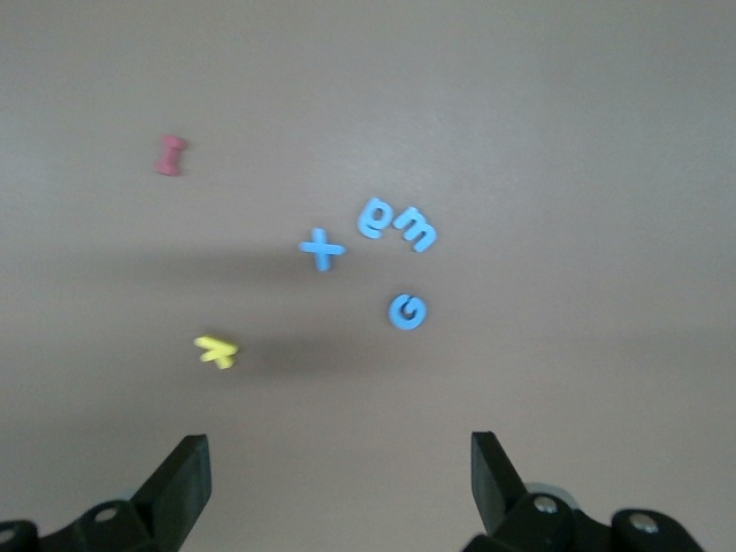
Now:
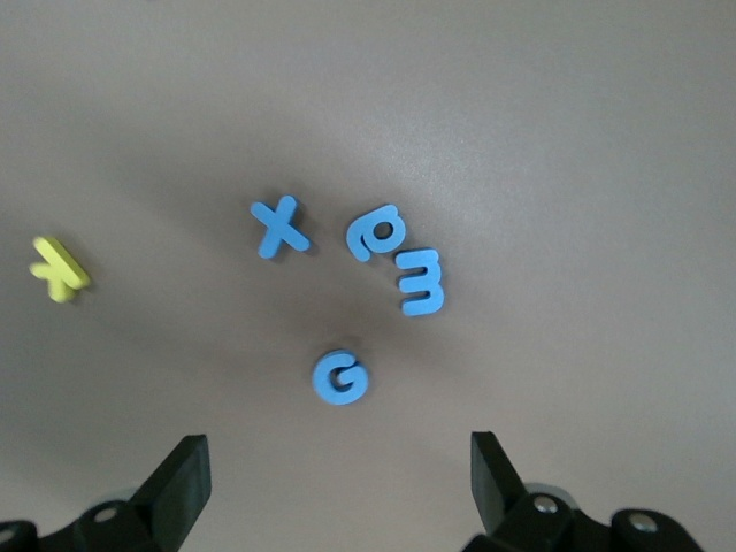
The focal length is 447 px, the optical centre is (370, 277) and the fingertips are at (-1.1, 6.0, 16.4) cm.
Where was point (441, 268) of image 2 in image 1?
[422, 214]
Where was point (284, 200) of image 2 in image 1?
[314, 232]
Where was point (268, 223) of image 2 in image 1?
[314, 250]
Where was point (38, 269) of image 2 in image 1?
[206, 356]
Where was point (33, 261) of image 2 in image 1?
[201, 353]
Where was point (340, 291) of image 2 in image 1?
[375, 262]
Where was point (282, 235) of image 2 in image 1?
[325, 251]
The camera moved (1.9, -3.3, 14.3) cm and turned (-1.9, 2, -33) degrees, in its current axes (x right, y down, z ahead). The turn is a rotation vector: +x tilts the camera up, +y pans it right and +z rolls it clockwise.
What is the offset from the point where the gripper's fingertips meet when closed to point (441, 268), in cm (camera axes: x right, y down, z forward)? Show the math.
Same point in image 1: (422, 214)
Lens distortion: small
Corrected for the turn = (422, 214) rotated by (1.9, -2, 33) degrees = (437, 234)
Shift in y = 234 - 268 = -34 px
Pixels from centre = 234 - 277 = -43 px
Depth = (focal length × move down - pixels from centre × move ahead) / shift = (447 × (-3.3) - (-43) × 14.3) / (-34) = (-1475.1 - (-614.9)) / (-34) = -860.2 / (-34) = 25.3 cm
Right of the camera = (x - centre x) × depth / focal length = (441 - 370) × 25.3 / 447 = 4.0 cm
Down from the camera = (y - centre y) × depth / focal length = (268 - 277) × 25.3 / 447 = -0.5 cm
Offset = (right, down, depth) - fingertips = (4.0, -0.5, 25.3) - (-1.1, 6.0, 16.4) = (5.1, -6.5, 8.9) cm
Between the fingers? no
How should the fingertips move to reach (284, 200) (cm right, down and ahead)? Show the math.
Same point in image 1: (314, 232)
Lens distortion: small
Corrected for the turn = (314, 232) rotated by (1.9, -2, 33) degrees = (337, 190)
Shift in x = 337 - 284 = 53 px
Pixels from centre = 337 - 370 = -33 px
Depth = (focal length × move right - pixels from centre × move ahead) / shift = (447 × 1.9 - (-33) × 14.3) / 53 = (849.3 - (-471.9)) / 53 = 1321.2 / 53 = 24.9 cm
Right of the camera = (x - centre x) × depth / focal length = (284 - 370) × 24.9 / 447 = -4.8 cm
Down from the camera = (y - centre y) × depth / focal length = (200 - 277) × 24.9 / 447 = -4.3 cm
Offset = (right, down, depth) - fingertips = (-4.8, -4.3, 24.9) - (-1.1, 6.0, 16.4) = (-3.7, -10.3, 8.5) cm
Between the fingers? no
